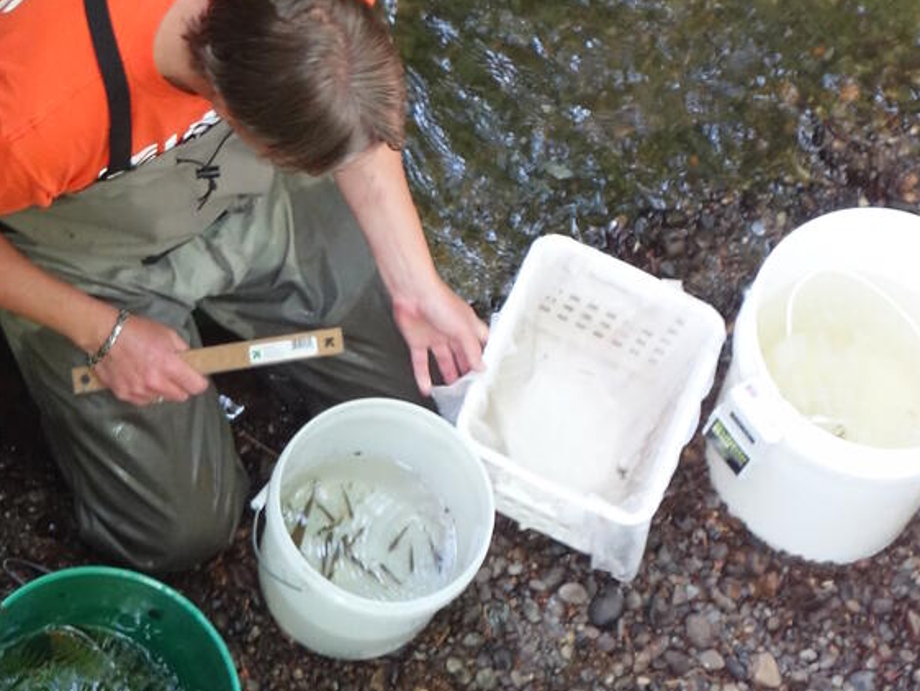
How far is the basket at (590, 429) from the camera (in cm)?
557.9
